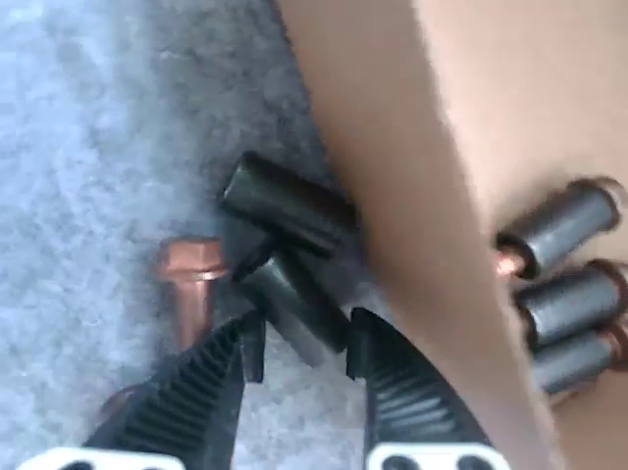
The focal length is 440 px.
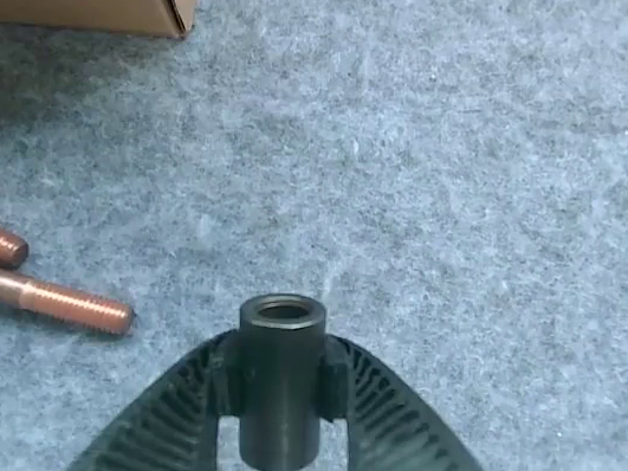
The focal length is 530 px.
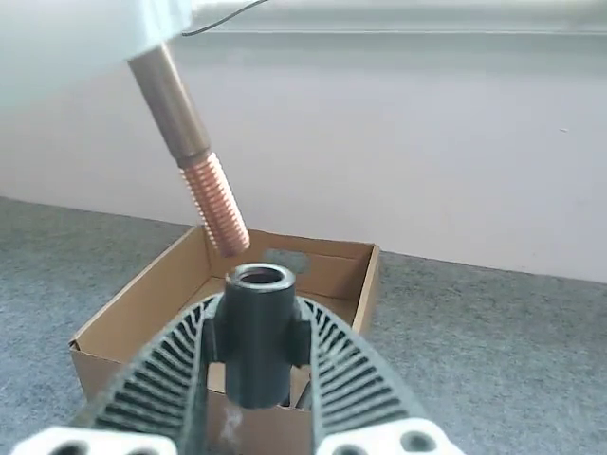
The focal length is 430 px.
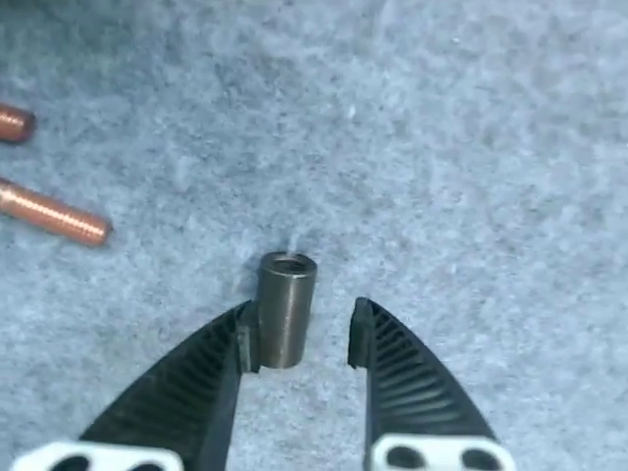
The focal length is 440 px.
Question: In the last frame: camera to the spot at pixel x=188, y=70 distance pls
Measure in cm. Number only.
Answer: 13.3

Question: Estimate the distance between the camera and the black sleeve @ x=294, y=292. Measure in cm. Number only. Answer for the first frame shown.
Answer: 11.3

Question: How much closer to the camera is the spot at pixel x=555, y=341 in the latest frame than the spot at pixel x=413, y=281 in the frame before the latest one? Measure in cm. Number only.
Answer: 30.7

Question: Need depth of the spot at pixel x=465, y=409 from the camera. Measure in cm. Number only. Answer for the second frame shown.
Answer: 16.3

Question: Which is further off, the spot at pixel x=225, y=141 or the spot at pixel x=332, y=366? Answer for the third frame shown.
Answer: spot at pixel x=225, y=141

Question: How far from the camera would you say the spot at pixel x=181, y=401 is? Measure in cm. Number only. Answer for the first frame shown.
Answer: 8.8

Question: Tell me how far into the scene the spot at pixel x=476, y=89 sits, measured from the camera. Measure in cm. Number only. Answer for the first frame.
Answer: 13.5

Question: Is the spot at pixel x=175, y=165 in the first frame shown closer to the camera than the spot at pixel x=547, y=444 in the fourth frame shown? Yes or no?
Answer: Yes

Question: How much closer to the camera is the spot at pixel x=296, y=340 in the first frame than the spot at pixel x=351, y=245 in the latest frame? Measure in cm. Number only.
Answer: 3.4

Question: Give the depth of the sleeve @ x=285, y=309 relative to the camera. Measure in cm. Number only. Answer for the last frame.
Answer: 13.3

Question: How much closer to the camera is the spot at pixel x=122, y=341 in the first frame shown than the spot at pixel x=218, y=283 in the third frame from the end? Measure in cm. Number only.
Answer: 5.9

